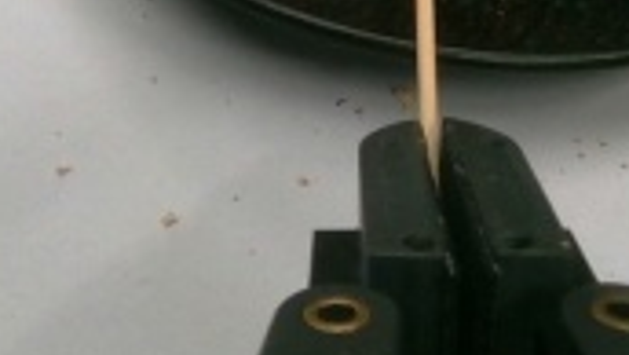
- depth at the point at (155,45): 7.0 inches.
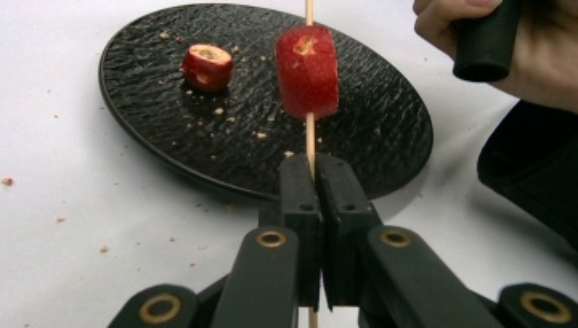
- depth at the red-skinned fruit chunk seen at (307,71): 4.0 inches.
